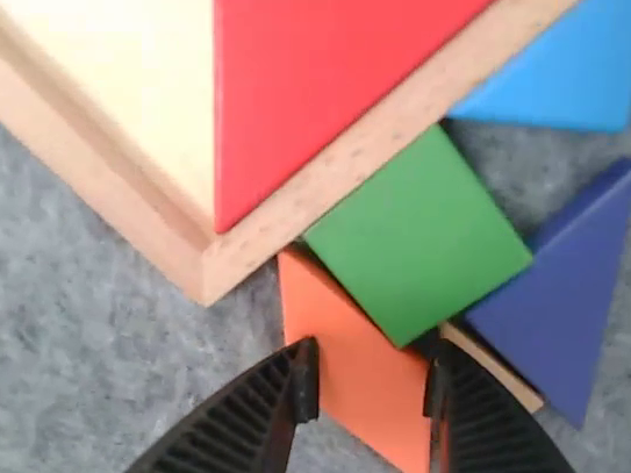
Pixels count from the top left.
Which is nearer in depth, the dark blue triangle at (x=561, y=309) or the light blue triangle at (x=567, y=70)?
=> The light blue triangle.
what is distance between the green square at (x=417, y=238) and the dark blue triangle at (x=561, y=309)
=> 38 mm.
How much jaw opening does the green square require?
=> 35 mm.
